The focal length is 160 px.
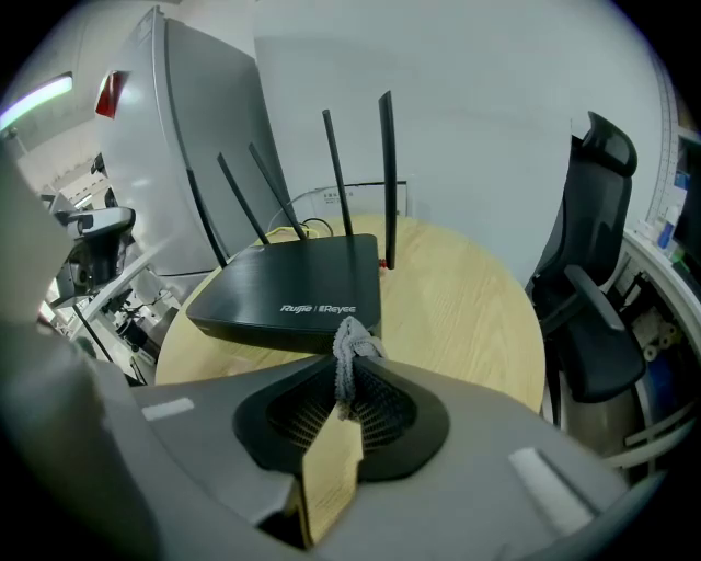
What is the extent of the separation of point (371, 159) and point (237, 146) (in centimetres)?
46.8

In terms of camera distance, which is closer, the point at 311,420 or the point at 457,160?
the point at 311,420

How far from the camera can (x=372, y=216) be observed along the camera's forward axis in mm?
438

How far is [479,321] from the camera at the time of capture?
0.14 metres

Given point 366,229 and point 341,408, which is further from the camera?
point 366,229

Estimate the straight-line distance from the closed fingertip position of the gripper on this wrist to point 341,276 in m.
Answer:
0.08

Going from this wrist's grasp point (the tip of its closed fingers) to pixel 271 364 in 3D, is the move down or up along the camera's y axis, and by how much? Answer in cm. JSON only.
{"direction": "down", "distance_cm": 3.6}

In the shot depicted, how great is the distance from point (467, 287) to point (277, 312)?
0.717 feet

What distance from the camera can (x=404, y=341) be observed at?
0.15 metres

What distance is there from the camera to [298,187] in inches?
20.18

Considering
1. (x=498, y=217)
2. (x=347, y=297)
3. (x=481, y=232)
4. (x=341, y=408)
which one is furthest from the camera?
(x=481, y=232)

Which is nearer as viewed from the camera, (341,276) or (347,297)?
(347,297)

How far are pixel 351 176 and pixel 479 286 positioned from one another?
0.43 m

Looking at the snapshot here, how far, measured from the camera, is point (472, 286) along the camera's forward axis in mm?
181

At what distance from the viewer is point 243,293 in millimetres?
173

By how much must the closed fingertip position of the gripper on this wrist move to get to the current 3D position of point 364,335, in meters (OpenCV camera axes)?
(0.017, -0.010, 0.006)

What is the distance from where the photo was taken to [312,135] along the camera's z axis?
387 mm

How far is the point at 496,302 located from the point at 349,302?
171mm

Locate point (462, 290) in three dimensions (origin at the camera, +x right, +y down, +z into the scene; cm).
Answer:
(13.9, 1.9, 17.9)

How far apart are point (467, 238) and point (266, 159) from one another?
79.8 centimetres

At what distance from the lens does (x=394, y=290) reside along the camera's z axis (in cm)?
20.2

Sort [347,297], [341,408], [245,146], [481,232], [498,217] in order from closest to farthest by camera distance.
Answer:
[341,408] → [347,297] → [498,217] → [481,232] → [245,146]

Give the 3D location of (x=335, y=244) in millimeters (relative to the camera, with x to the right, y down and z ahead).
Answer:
(-19, -43, 228)

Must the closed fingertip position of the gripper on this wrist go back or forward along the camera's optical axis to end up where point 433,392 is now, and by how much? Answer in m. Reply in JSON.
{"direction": "back", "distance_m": 0.049}

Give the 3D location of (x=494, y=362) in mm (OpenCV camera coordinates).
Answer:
(127, 76, 107)

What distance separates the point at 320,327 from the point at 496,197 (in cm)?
52.3

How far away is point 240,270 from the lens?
219 mm
